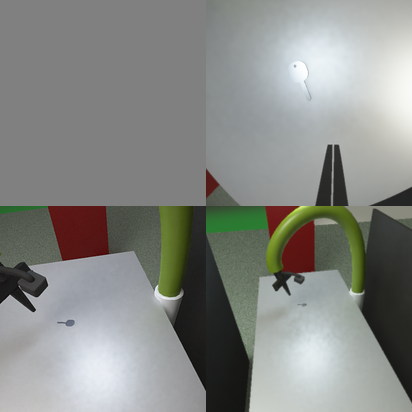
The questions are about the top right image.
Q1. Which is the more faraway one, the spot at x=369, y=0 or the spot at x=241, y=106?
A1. the spot at x=241, y=106

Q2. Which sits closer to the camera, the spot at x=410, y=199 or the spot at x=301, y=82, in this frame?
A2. the spot at x=301, y=82

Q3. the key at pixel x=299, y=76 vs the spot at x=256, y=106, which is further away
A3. the spot at x=256, y=106

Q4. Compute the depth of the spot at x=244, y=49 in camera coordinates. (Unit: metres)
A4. 0.228 metres

